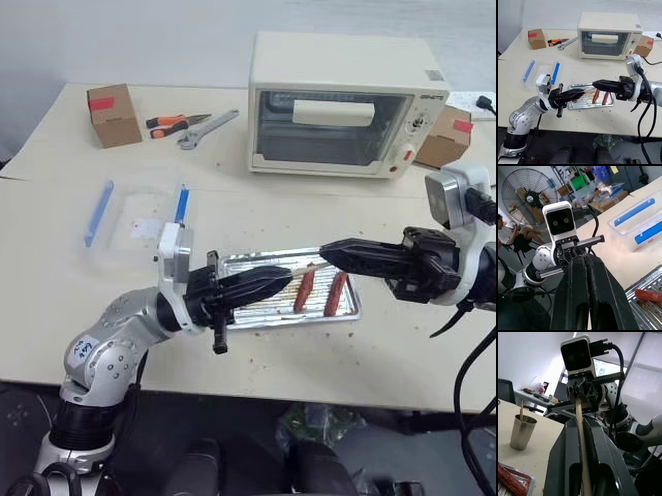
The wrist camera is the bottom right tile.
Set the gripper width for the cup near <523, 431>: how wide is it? Roughly 5.4 cm.
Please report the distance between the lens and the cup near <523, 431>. Depth: 36.7 cm.
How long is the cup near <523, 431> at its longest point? 10.2 cm.
